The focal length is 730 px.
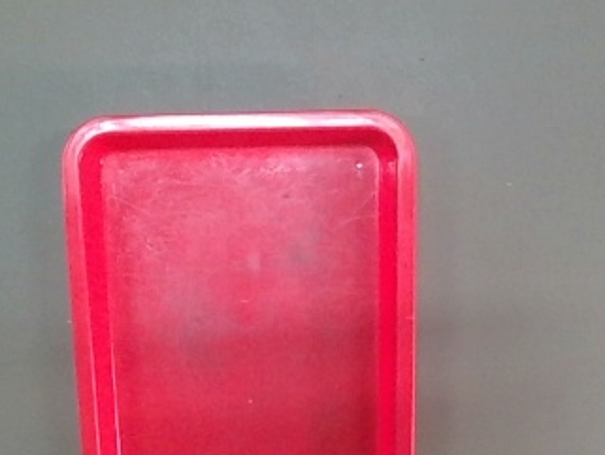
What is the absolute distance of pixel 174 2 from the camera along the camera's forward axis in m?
0.57

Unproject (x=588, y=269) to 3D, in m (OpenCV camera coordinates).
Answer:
(0.230, 0.034, 0.593)

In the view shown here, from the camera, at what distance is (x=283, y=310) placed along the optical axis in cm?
58.3

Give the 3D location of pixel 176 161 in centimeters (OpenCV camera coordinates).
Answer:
(-9.8, -5.0, 57.4)

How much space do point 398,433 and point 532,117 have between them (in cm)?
26.7

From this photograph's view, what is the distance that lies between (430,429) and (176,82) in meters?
0.34

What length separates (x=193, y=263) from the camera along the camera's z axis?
0.58 metres

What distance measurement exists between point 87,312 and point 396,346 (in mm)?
241

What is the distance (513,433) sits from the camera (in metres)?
0.60

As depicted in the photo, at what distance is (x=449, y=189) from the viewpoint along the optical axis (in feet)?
1.92

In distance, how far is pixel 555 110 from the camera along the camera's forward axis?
0.58 metres

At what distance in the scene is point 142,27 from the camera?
57.0cm

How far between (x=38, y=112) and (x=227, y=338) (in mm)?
229

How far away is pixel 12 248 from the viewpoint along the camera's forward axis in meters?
0.57

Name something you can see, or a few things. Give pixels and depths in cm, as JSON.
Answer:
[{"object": "red tray", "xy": [244, 325], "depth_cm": 58.3}]
